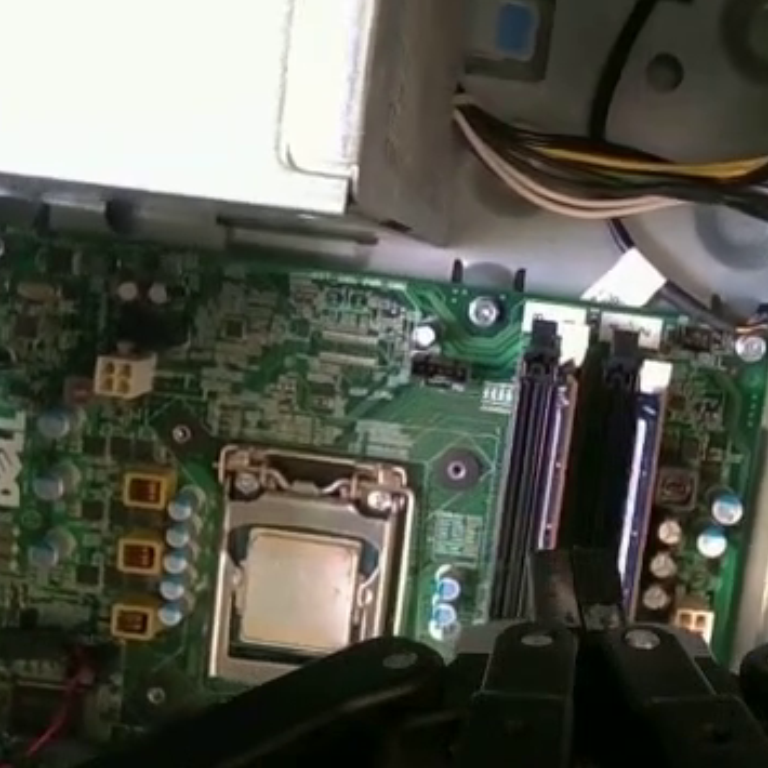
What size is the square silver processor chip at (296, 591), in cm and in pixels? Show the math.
Real size ≈ 3.2 cm
Edge pixels: (240, 584), (356, 599)
Apparent size = √((356 - 240)² + (599 - 584)²) = 117 px
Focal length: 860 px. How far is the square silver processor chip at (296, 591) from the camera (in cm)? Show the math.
Depth = focal length · real size / apparent size = 860 · 3.2 / 117 = 23.5 cm
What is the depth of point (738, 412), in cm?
23.2
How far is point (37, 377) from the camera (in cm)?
22.9
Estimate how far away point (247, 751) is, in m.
0.09
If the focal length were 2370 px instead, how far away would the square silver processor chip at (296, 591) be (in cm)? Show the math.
Depth = focal length · real size / apparent size = 2370 · 3.2 / 117 = 64.8 cm
